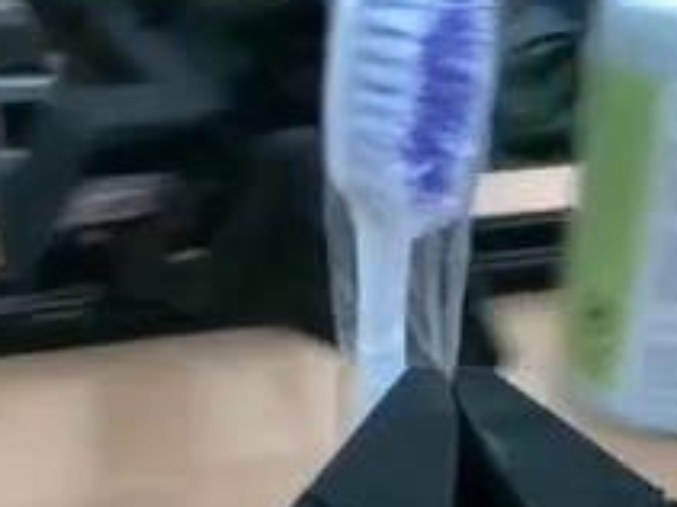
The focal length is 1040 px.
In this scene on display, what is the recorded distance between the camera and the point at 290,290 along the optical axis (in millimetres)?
281

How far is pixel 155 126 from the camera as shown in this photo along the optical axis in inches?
9.32

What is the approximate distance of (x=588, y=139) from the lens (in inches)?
19.49

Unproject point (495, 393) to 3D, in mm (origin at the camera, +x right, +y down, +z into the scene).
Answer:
(15, 13, 98)

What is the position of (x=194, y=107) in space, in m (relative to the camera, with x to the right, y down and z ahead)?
(-0.034, -0.035, 0.246)

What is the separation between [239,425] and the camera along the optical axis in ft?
1.703

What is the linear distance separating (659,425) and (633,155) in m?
0.139

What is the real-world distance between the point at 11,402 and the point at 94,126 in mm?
343

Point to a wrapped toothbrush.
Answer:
[405, 65]

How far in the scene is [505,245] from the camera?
0.663m

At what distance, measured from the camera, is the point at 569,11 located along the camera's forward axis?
317.1 cm

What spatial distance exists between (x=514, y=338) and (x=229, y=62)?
353mm

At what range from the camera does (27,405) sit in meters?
0.528

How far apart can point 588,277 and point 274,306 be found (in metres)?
0.266

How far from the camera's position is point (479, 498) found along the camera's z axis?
8.8cm
